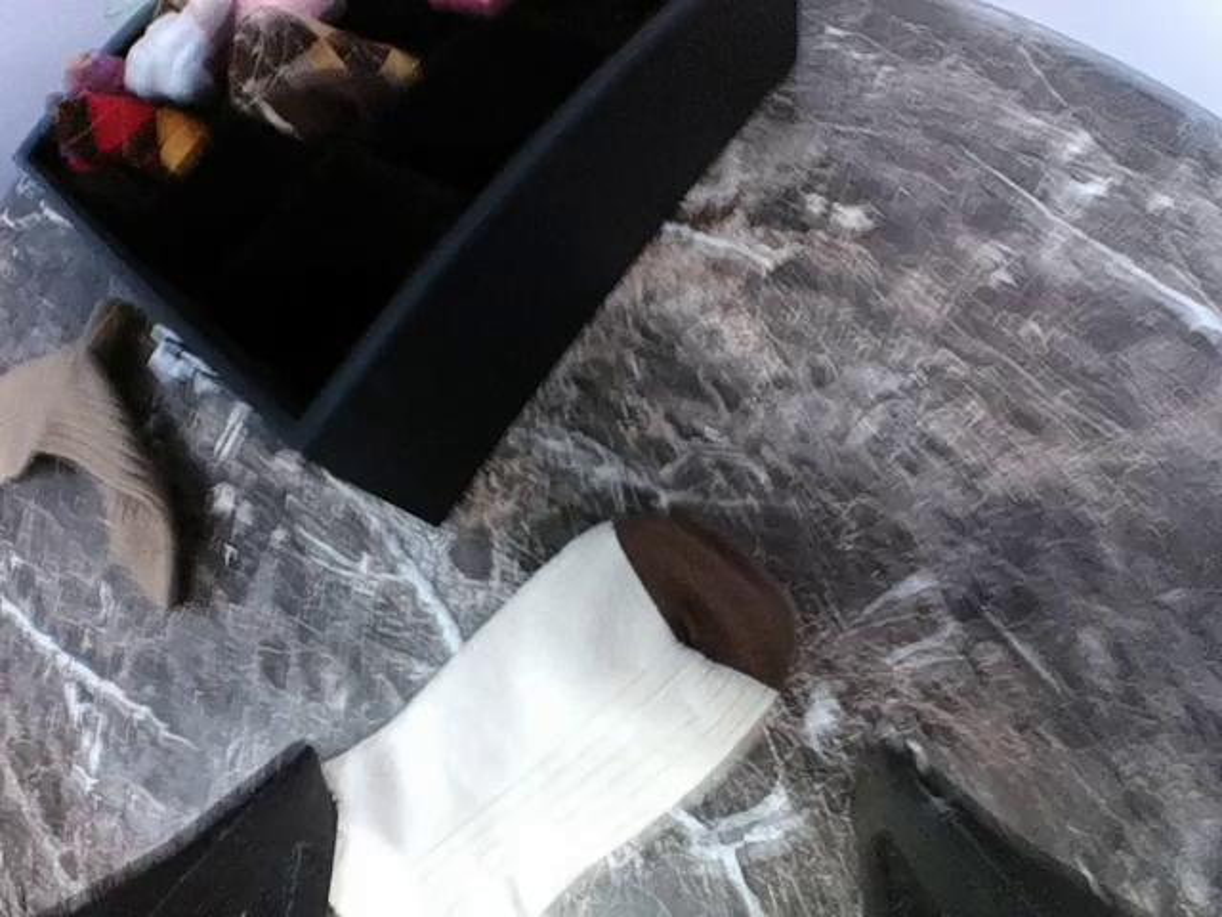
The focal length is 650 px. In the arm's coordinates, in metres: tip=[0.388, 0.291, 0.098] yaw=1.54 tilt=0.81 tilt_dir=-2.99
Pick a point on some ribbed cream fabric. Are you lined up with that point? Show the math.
Ribbed cream fabric: pixel (575, 721)
Spot straight below the gripper: (651, 747)
Offset right in the picture ≈ -0.021 m
Offset up in the picture ≈ 0.007 m
Picture right, in the arm's axes = (cos(yaw), sin(yaw)) = (cos(1.54), sin(1.54)) = (0.031, 1.000)
Picture up, in the arm's axes = (-sin(yaw), cos(yaw)) = (-1.000, 0.031)
Move = offset right × picture right + offset up × picture up = -0.021 × (0.031, 1.000) + 0.007 × (-1.000, 0.031) = (-0.008, -0.021) m
Target = tip + move = (0.388, 0.291) + (-0.008, -0.021) = (0.380, 0.270) m
Distance to move = √((-0.008)² + (-0.021)²) = 0.022 m
Lined up (within 0.02 m)? 0.022 ≥ 0.02, so no
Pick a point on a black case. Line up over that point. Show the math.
Black case: pixel (379, 325)
Spot straight below the gripper: (651, 747)
Offset right in the picture ≈ -0.051 m
Offset up in the picture ≈ 0.093 m
Picture right, in the arm's axes = (cos(yaw), sin(yaw)) = (cos(1.54), sin(1.54)) = (0.031, 1.000)
Picture up, in the arm's axes = (-sin(yaw), cos(yaw)) = (-1.000, 0.031)
Move = offset right × picture right + offset up × picture up = -0.051 × (0.031, 1.000) + 0.093 × (-1.000, 0.031) = (-0.095, -0.048) m
Target = tip + move = (0.388, 0.291) + (-0.095, -0.048) = (0.293, 0.243) m
Distance to move = √((-0.095)² + (-0.048)²) = 0.106 m
Lined up already (within 0.02 m)? 0.106 ≥ 0.02, so no
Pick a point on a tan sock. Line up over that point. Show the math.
Tan sock: pixel (62, 409)
Spot straight below the gripper: (651, 747)
Offset right in the picture ≈ -0.291 m
Offset up in the picture ≈ 0.129 m
Picture right, in the arm's axes = (cos(yaw), sin(yaw)) = (cos(1.54), sin(1.54)) = (0.031, 1.000)
Picture up, in the arm's axes = (-sin(yaw), cos(yaw)) = (-1.000, 0.031)
Move = offset right × picture right + offset up × picture up = -0.291 × (0.031, 1.000) + 0.129 × (-1.000, 0.031) = (-0.138, -0.287) m
Target = tip + move = (0.388, 0.291) + (-0.138, -0.287) = (0.250, 0.004) m
Distance to move = √((-0.138)² + (-0.287)²) = 0.318 m
Lined up already (within 0.02 m)? 0.318 ≥ 0.02, so no
